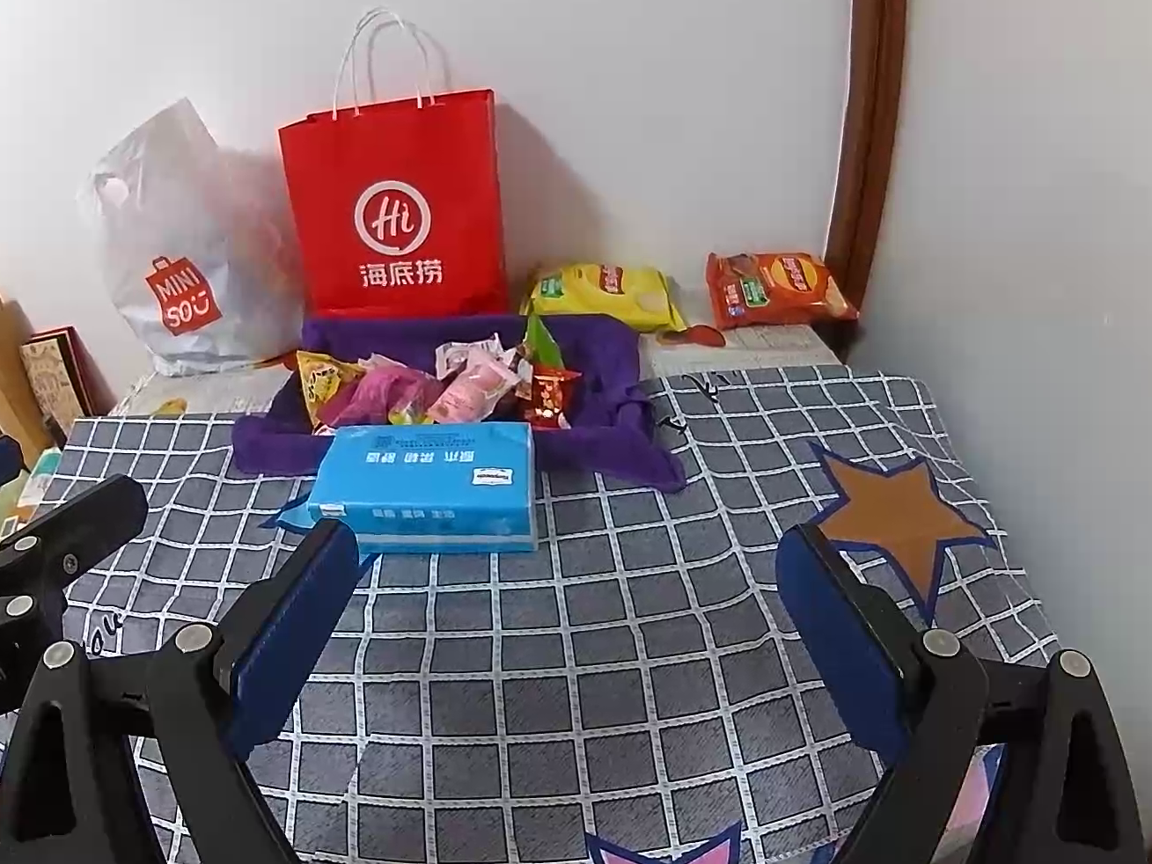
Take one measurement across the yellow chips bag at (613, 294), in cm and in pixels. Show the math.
Real size ≈ 16.2 cm
Edge pixels: (537, 282), (673, 304)
Size in pixels = sqrt((673 - 537)^2 + (304 - 282)^2) = 138 px
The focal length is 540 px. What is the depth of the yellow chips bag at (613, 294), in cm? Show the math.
Depth = focal length * real size / size in pixels = 540 * 16.2 / 138 = 63.4 cm
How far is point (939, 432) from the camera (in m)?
0.486
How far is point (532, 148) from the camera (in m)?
0.608
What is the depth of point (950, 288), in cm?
50.0
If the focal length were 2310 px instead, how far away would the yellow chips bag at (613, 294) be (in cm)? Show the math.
Depth = focal length * real size / size in pixels = 2310 * 16.2 / 138 = 271.2 cm
